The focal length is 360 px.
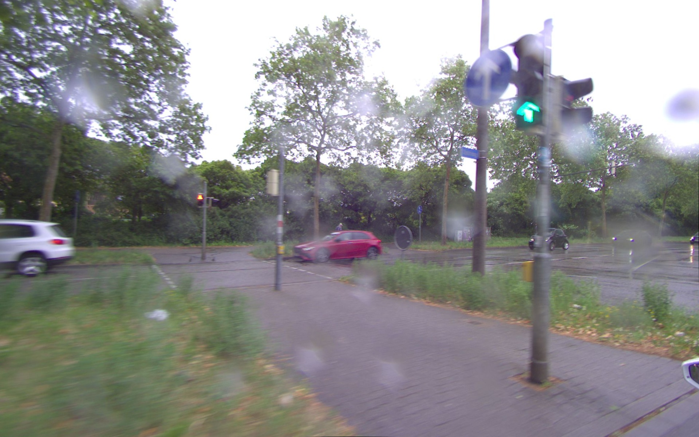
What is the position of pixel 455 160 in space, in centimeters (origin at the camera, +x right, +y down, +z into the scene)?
(830, -465, 2877)

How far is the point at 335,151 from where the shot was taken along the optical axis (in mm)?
22373

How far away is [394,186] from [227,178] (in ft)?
43.8

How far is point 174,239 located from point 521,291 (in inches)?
810

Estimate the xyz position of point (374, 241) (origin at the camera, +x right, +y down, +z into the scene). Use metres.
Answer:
(1.10, 0.94, 17.53)

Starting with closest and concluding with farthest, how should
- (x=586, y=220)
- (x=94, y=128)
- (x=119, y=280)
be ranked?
(x=119, y=280) < (x=94, y=128) < (x=586, y=220)

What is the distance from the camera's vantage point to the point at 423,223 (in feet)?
113

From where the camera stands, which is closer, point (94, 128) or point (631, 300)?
point (631, 300)

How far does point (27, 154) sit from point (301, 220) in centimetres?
1511

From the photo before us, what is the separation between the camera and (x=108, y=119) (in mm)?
18923

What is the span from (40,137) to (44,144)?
43 cm

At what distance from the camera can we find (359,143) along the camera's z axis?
19591 millimetres

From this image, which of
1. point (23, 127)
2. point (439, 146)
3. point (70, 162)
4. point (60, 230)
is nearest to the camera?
point (60, 230)

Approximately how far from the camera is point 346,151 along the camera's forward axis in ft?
69.3

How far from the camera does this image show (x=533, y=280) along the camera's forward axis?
352 cm

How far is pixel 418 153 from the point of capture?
2706cm

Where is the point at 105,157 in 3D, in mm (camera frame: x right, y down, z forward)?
(-13785, -3420, 20014)

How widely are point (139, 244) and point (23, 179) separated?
5733 millimetres

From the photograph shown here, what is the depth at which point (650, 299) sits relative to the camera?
18.2 feet

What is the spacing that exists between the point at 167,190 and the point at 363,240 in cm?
1200

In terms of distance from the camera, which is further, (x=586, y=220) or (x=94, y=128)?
(x=586, y=220)

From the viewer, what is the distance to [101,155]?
19745mm
